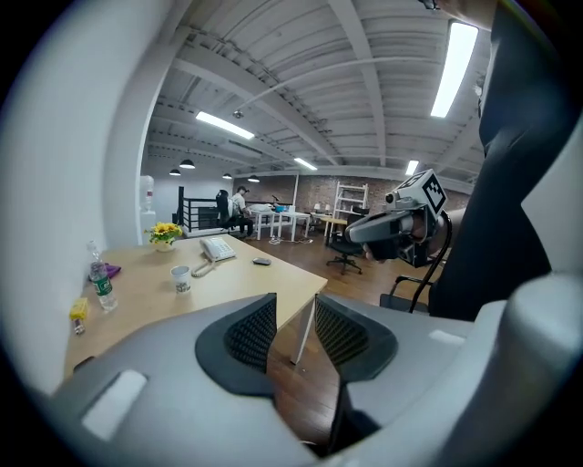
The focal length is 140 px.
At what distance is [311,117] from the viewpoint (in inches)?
92.03

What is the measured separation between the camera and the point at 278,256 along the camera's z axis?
266.6 centimetres

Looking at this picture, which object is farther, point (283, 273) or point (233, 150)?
point (233, 150)

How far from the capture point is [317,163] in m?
5.061

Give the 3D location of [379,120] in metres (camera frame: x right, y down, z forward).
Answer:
(1.395, -1.788, 1.647)

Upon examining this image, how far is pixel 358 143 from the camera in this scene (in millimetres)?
3064

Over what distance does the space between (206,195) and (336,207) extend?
5.482 m

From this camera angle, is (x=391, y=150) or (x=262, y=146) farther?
(x=262, y=146)

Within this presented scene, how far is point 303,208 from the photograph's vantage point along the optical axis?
5.787 metres

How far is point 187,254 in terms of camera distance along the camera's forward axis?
0.689 metres

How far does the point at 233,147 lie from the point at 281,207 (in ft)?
7.892

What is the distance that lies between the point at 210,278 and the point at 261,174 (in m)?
6.242

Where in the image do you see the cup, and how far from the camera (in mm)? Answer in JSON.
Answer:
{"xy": [180, 277], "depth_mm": 390}

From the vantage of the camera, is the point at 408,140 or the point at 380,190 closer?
the point at 408,140

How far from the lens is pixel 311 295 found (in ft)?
1.743

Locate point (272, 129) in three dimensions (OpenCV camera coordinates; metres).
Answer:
(-0.529, -2.658, 3.111)

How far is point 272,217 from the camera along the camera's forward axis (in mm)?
3907

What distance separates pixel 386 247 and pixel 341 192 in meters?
5.097
